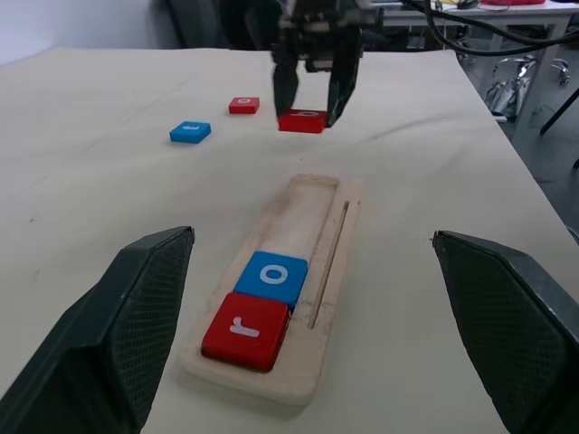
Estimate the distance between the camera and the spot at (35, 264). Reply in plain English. Looks like 211 mm.
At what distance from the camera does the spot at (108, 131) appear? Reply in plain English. About 384 mm from the camera.
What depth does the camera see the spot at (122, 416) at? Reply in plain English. Roughly 66 mm from the viewpoint.
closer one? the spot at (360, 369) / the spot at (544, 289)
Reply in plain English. Should be the spot at (544, 289).
